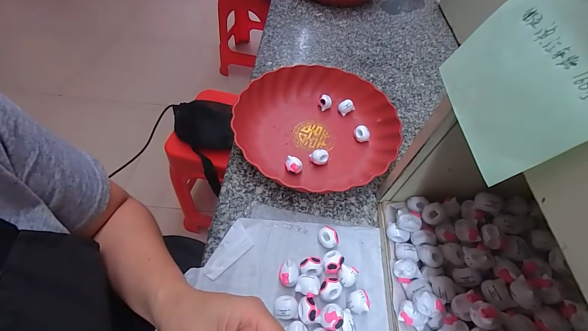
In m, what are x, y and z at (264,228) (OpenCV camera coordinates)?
(-0.038, 0.079, 0.323)

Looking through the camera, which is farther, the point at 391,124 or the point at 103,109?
the point at 103,109

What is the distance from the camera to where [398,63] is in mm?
556

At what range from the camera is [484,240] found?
26.1cm

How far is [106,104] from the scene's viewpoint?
1.531 meters

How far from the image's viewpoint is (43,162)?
20.6 centimetres

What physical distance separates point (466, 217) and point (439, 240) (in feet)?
0.128

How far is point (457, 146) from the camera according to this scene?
0.234m

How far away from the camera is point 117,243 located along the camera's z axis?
0.260 meters

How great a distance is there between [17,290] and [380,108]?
447 millimetres

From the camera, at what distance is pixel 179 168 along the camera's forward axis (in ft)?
2.372

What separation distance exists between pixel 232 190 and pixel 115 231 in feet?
0.452

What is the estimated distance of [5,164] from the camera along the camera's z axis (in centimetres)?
17.3

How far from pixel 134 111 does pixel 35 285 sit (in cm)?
161.4

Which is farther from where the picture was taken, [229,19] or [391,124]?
[229,19]

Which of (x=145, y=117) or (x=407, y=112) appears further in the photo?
(x=145, y=117)

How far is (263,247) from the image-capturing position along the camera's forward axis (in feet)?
1.013

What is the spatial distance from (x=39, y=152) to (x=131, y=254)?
116 millimetres

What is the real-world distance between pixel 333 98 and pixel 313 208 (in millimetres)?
219

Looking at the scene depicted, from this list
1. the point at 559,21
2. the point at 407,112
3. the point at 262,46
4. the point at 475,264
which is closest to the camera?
the point at 559,21

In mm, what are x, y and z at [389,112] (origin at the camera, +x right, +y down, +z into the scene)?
(152, -85, 408)

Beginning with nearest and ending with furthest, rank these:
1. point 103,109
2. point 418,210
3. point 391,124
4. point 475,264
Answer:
1. point 475,264
2. point 418,210
3. point 391,124
4. point 103,109

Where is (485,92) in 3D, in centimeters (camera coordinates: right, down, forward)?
(11.0, -4.2, 14.7)
